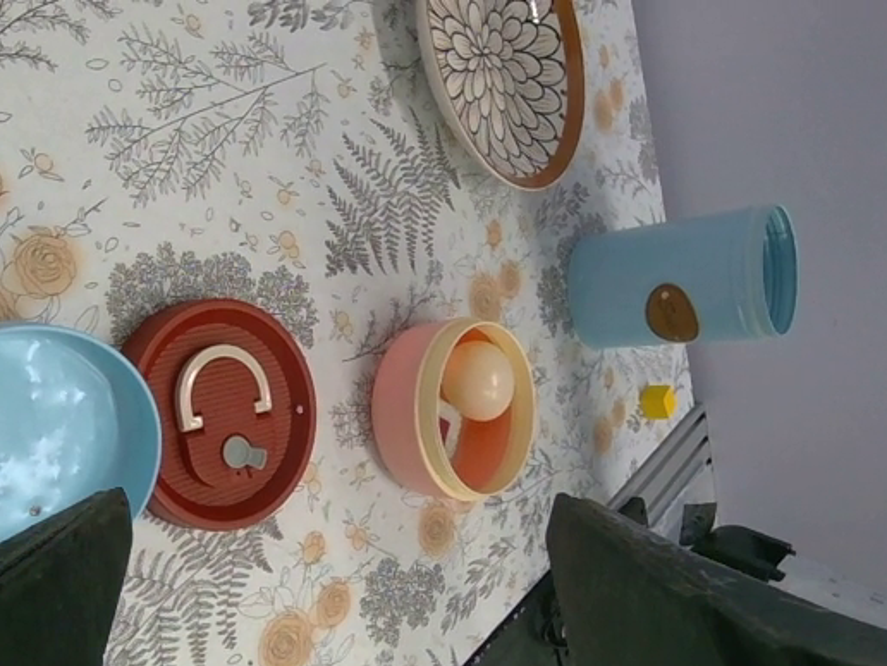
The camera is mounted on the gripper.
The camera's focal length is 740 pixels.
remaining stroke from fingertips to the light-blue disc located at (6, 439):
10.1 centimetres.
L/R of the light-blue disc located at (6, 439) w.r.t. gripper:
Left.
